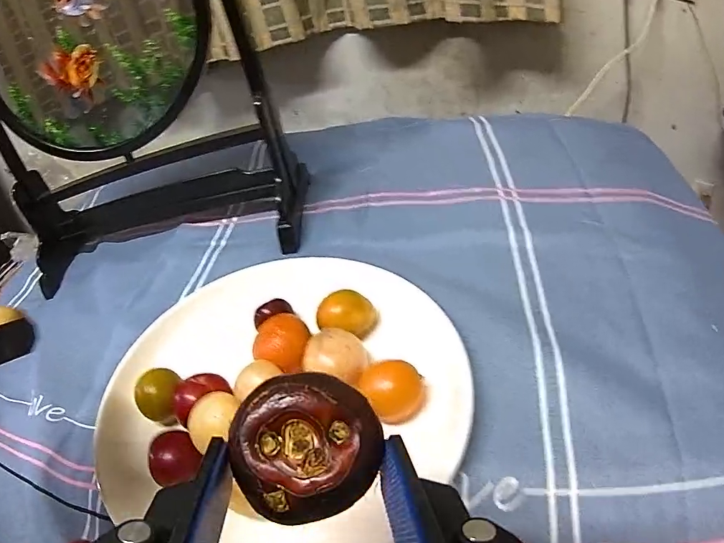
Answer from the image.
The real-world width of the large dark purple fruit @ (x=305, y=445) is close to 3.9 cm.
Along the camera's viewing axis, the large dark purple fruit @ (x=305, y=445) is 10.8 cm out.
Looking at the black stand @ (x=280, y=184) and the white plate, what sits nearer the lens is the white plate.
